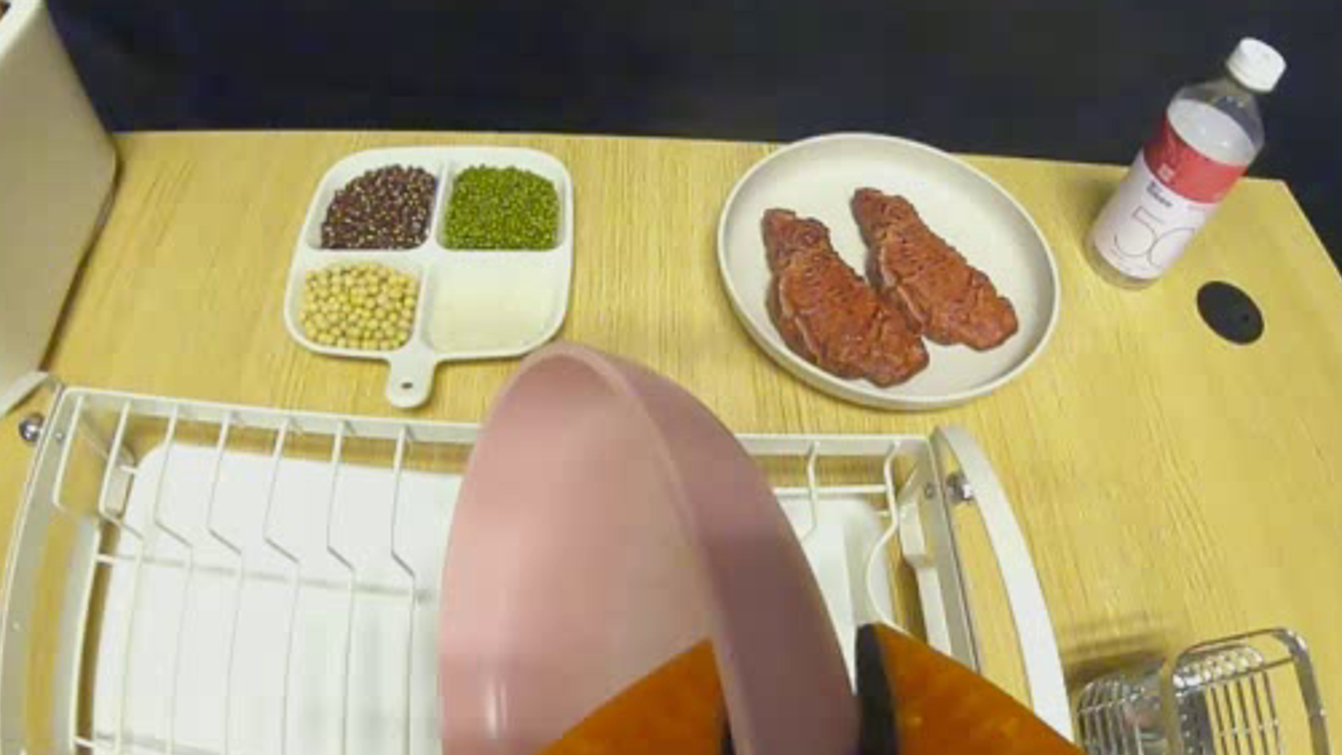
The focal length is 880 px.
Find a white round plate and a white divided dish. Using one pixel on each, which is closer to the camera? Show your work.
White round plate: at (807, 175), depth ≈ 52.2 cm
White divided dish: at (496, 295), depth ≈ 42.3 cm
Comparison: 42.3 < 52.2
Closer to the camera: white divided dish
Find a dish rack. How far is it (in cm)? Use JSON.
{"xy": [223, 571], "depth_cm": 29.6}
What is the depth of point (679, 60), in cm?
57.5
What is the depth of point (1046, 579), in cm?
37.5
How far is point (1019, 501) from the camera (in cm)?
40.2
